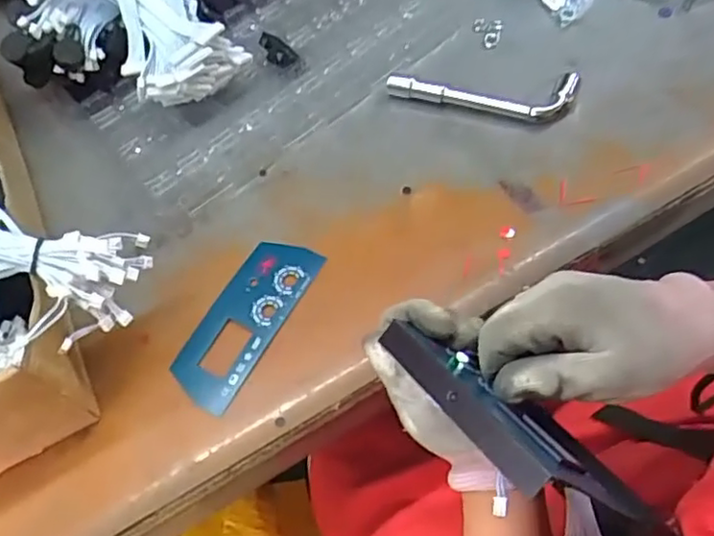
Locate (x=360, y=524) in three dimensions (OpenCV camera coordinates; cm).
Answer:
(0.3, 24.3, 60.9)

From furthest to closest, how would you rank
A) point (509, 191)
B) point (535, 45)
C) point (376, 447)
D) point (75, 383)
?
point (376, 447) → point (535, 45) → point (509, 191) → point (75, 383)

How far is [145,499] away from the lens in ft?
1.414

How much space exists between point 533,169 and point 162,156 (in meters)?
0.325

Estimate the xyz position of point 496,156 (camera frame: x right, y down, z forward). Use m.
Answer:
(0.117, -0.093, 0.537)

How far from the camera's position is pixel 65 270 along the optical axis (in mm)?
412

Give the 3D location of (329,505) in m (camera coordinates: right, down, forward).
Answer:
(-0.027, 0.234, 0.634)

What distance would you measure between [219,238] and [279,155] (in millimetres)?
91

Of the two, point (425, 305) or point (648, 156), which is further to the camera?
point (648, 156)

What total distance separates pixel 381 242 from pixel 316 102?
15.3 cm

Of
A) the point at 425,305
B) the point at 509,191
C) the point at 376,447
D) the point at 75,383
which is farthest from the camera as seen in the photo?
the point at 376,447

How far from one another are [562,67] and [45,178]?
47.7 cm

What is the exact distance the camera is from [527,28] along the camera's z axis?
0.596 metres

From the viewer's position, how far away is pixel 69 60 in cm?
59.3

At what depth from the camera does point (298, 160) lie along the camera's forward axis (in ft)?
1.859

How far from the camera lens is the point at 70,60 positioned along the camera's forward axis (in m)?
0.594

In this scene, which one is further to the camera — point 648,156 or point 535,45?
point 535,45

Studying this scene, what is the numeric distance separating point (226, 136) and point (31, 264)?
21.9 cm

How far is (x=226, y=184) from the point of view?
555 mm

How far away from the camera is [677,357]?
31.6cm

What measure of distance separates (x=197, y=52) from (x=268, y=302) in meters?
0.222

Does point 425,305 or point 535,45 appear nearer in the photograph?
point 425,305

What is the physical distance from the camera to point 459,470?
1.140 feet
